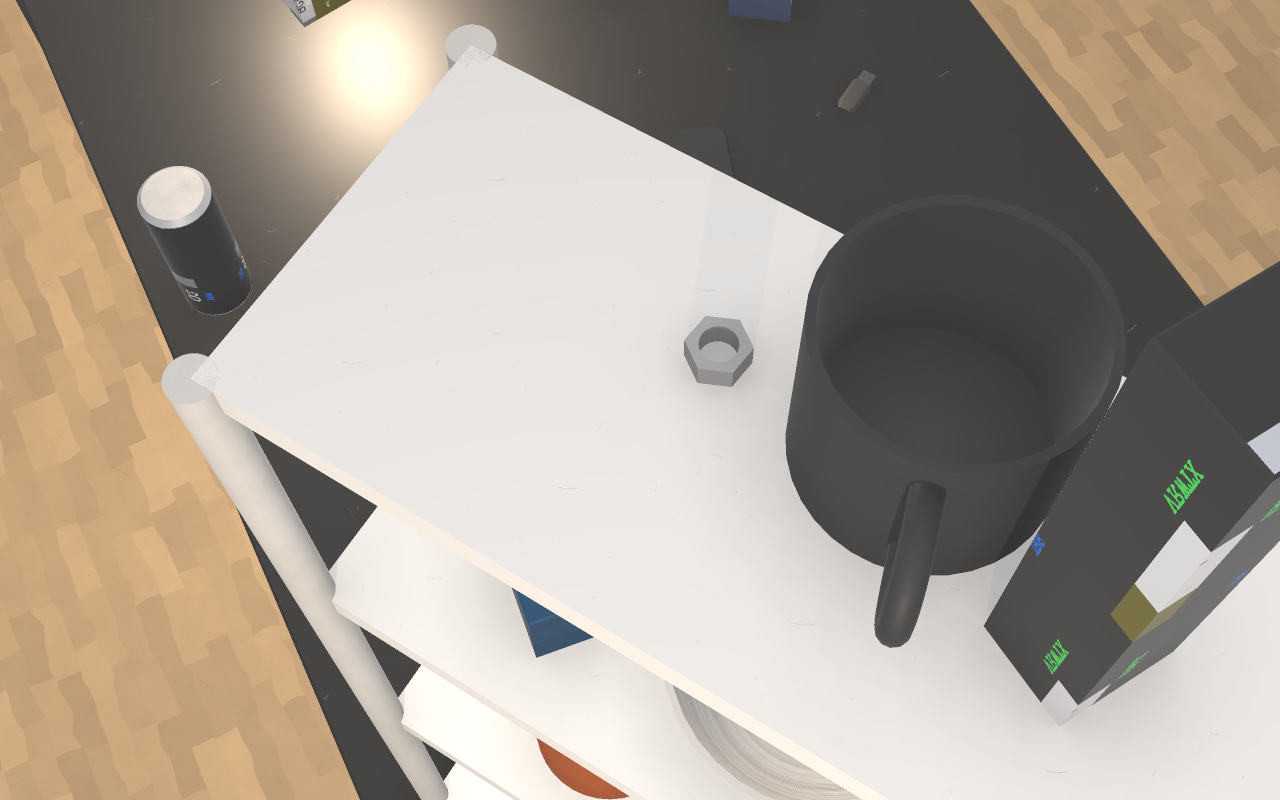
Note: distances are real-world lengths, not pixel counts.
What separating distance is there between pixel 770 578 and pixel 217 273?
0.808m

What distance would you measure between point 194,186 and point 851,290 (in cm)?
77.2

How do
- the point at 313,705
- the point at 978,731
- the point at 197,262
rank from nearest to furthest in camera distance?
the point at 978,731 → the point at 197,262 → the point at 313,705

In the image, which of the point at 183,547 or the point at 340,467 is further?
the point at 183,547

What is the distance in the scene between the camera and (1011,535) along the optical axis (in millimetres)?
460

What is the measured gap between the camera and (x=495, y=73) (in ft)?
1.844

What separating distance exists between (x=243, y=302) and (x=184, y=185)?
0.434ft

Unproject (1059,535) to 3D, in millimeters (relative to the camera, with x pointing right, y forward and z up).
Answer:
(104, 390, -33)

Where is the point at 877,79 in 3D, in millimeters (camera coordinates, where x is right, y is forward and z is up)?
(200, 1332, 270)

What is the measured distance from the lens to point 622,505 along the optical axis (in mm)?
488

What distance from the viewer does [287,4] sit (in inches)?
53.80

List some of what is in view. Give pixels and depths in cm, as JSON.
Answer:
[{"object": "box", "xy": [1155, 507], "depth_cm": 34.0}, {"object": "can", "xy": [195, 239], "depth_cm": 114.1}]

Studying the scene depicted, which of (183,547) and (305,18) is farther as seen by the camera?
(183,547)

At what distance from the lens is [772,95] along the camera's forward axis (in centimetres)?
132.6

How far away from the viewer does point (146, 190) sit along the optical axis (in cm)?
113.1

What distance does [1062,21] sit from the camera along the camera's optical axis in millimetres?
2162

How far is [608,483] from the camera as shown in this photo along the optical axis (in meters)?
0.491

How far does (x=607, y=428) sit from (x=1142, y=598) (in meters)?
0.187
